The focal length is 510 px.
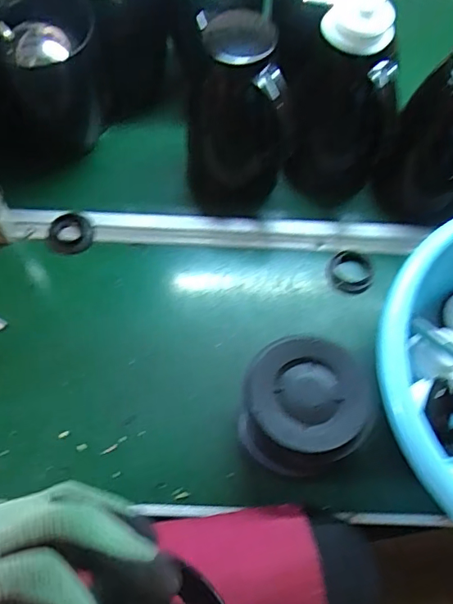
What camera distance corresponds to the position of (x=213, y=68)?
1.911 ft

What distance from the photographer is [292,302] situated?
65.5 centimetres

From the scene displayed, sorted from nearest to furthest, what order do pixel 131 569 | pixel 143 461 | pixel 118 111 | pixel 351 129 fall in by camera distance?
1. pixel 131 569
2. pixel 143 461
3. pixel 351 129
4. pixel 118 111

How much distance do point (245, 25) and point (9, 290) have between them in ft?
1.437

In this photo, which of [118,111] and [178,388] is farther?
[118,111]

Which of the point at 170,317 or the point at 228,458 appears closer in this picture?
the point at 228,458

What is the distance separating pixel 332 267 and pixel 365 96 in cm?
20.8

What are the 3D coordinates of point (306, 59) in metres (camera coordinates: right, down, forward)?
(0.087, -0.261, 0.561)

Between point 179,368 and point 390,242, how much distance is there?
32.6 centimetres

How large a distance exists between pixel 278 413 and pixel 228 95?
0.379m

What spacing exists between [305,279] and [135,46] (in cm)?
41.4

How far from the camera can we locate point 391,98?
1.958 ft

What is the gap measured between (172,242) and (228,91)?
0.653 ft

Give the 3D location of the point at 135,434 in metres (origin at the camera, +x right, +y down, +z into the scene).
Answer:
(-0.102, 0.150, 0.574)

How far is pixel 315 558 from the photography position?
0.438 m

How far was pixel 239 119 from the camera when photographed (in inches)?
25.28

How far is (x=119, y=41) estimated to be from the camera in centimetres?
72.6

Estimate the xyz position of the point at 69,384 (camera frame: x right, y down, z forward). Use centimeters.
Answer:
(-18.4, 9.7, 59.8)

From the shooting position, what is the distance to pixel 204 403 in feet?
1.940

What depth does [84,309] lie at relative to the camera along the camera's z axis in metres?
0.639

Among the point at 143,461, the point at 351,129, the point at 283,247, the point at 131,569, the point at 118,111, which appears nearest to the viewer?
the point at 131,569

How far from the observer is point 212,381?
0.601 metres

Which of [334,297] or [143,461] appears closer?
[143,461]
